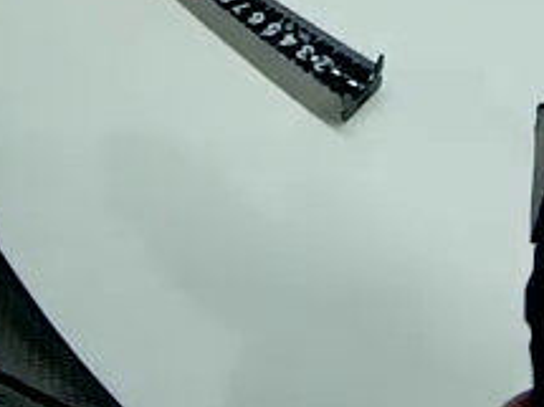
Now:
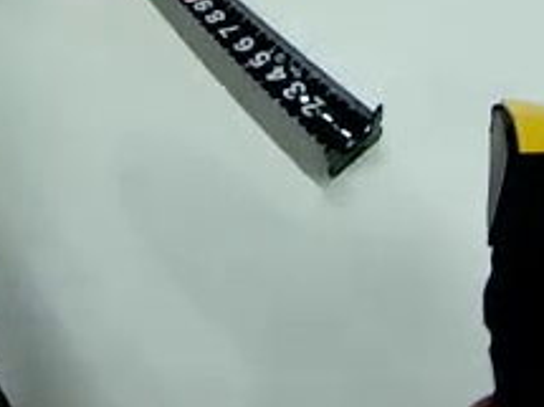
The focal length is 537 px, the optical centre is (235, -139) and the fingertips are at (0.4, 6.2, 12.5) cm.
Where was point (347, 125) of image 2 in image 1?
[357, 77]
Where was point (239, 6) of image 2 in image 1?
out of view
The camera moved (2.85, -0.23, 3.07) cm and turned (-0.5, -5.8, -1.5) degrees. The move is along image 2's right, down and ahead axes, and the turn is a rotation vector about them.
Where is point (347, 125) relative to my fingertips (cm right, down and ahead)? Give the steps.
Same point in image 1: (357, 77)
Lens distortion: large, but it has little effect on this depth
Corrected for the turn = (357, 77) rotated by (0.5, 5.8, 1.5) degrees = (409, 81)
Disparity in x = 409 - 347 = 62 px
Pixels from centre = 409 - 235 = 174 px
Depth = (focal length * move right - pixels from centre * move ahead) / disparity = (537 * 2.85 - 174 * 3.07) / 62 = (1530.45 - 534.18) / 62 = 996.27 / 62 = 16.1 cm
Right of the camera: about 3.8 cm
Down from the camera: about 8.8 cm
From the fingertips = (right, down, depth) - fingertips = (3.8, 8.8, 16.1) - (0.4, 6.2, 12.5) = (3.4, 2.6, 3.6) cm
Between the fingers? no
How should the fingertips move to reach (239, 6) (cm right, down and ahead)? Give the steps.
Same point in image 1: out of view, so can't triangulate
Estimated depth: about 21.9 cm
Right of the camera: about 0.2 cm
Down from the camera: about 6.1 cm
From the fingertips = (right, down, depth) - fingertips = (0.2, 6.1, 21.9) - (0.4, 6.2, 12.5) = (-0.2, -0.1, 9.4) cm
Between the fingers? no
